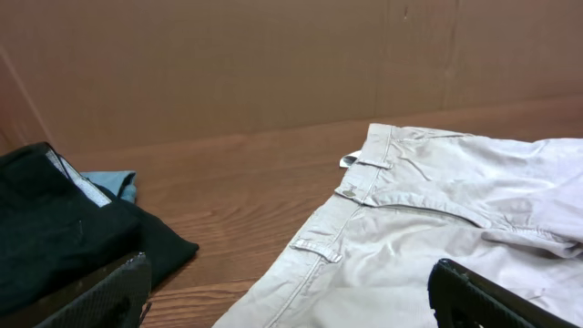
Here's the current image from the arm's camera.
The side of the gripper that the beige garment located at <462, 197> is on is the right.
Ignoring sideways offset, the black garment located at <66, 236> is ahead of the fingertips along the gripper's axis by 14.1 cm.
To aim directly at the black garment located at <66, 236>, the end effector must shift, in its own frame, down.
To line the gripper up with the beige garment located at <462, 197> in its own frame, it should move 20.0 cm right and 11.4 cm down.
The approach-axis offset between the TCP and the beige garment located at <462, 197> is 22.4 cm.
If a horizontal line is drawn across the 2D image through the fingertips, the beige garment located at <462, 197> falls above it.
